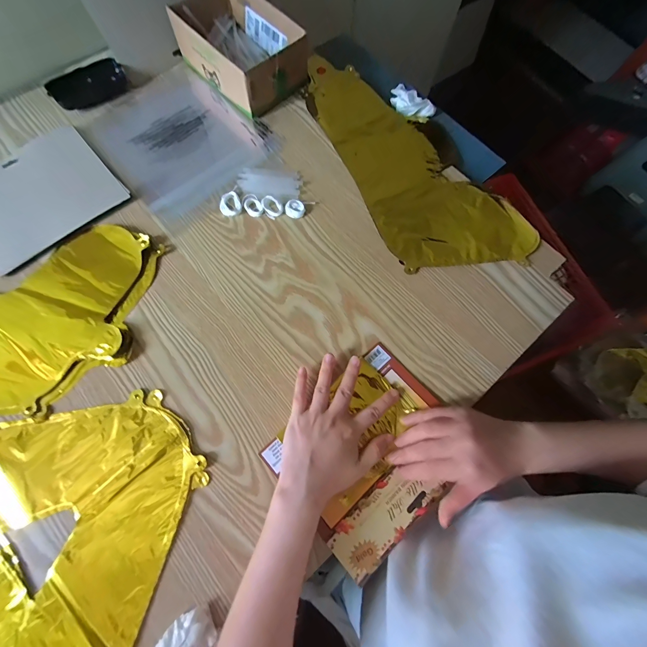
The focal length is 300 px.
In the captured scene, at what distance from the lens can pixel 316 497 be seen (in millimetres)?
291

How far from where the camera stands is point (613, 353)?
0.672m

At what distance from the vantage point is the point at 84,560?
30.7cm

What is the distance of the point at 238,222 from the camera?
1.421 feet

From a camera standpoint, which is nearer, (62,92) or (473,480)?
(473,480)

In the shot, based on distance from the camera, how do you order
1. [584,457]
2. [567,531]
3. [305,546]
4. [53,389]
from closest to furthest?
[567,531], [305,546], [584,457], [53,389]

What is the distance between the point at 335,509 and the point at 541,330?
34.1cm

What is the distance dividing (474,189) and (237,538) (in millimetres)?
556

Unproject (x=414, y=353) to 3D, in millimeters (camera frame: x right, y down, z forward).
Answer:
(114, 38, 384)

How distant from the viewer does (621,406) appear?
660 millimetres

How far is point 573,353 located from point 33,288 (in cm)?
97.0

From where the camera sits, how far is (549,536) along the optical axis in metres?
0.214

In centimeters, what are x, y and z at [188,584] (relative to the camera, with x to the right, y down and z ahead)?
(-13.7, 26.4, 30.8)

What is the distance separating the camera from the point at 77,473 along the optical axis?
0.330m

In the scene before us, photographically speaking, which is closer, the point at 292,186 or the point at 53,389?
the point at 53,389

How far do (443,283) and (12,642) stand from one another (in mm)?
595

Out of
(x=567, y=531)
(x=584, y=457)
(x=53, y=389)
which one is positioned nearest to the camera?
(x=567, y=531)

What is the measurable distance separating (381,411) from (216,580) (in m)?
0.240

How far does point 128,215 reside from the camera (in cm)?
43.0

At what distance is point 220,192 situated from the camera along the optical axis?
44.9 cm

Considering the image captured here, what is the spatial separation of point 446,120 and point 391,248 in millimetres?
299

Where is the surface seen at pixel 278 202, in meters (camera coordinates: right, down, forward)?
(-0.064, -0.173, 0.436)

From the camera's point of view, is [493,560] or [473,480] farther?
[473,480]
